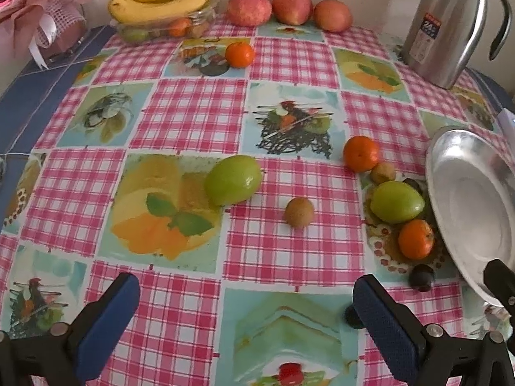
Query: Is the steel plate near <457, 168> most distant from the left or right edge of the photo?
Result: left
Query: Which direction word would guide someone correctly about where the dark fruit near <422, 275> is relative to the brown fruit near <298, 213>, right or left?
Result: right
